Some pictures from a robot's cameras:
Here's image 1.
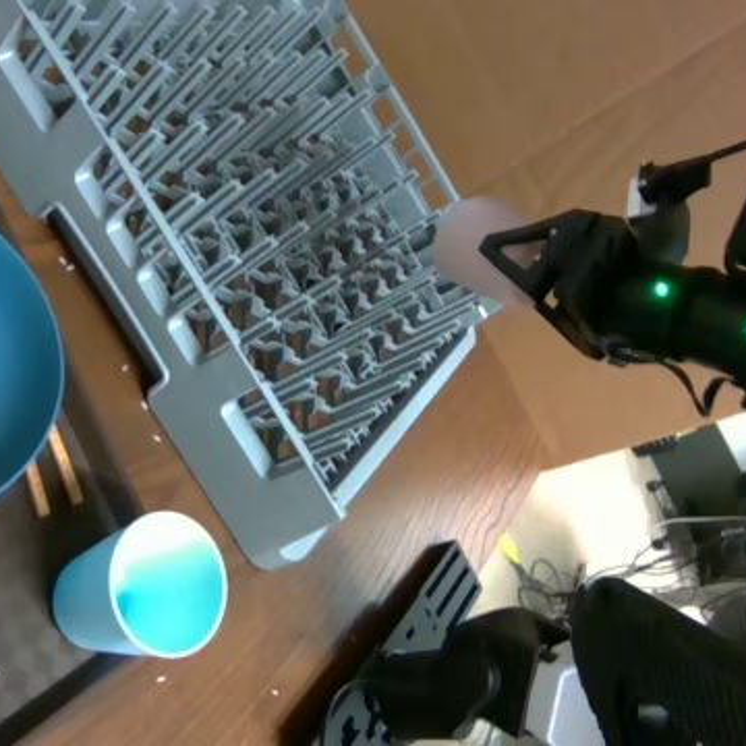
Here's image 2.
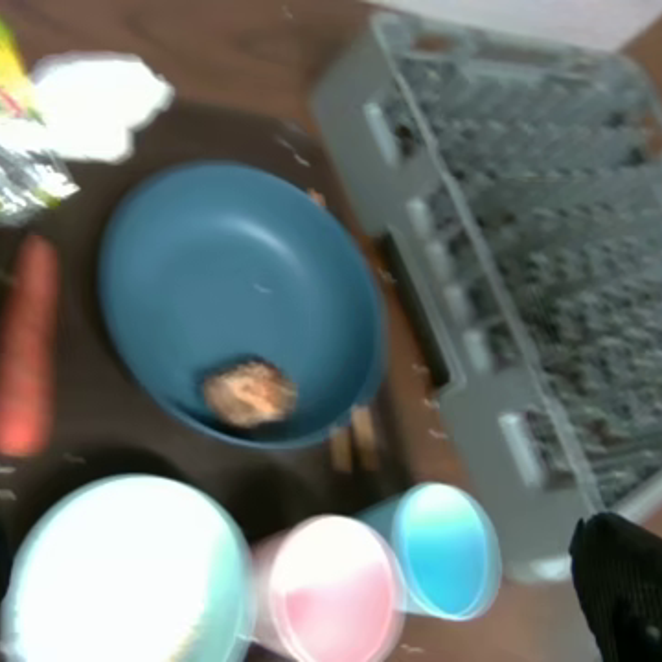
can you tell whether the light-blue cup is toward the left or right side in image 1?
Left.

